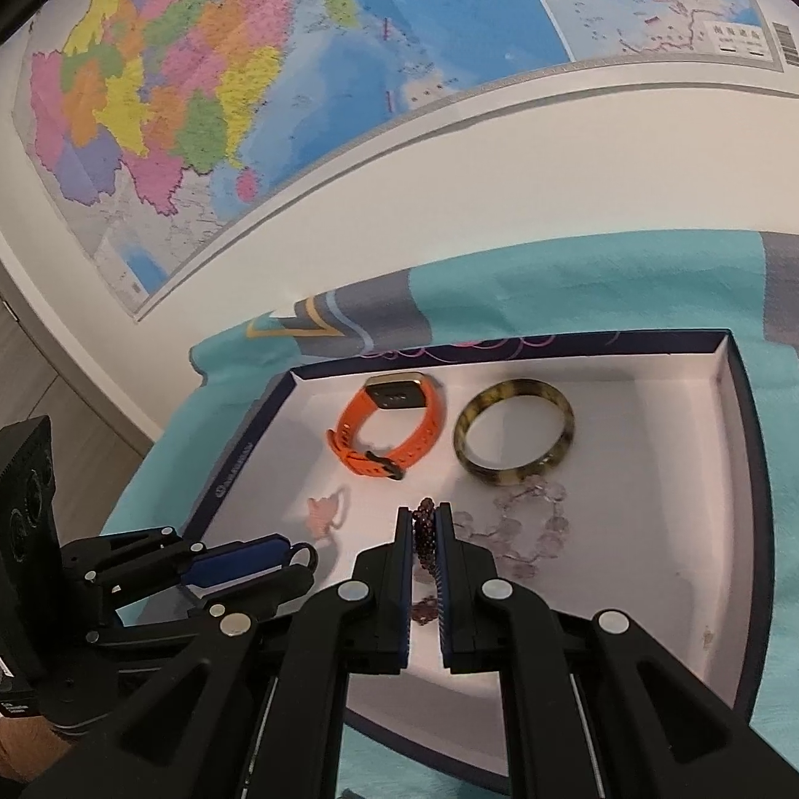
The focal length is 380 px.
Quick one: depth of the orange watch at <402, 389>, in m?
0.220 m, roughly.
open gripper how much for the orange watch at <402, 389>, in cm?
I'd put it at 6.6 cm.
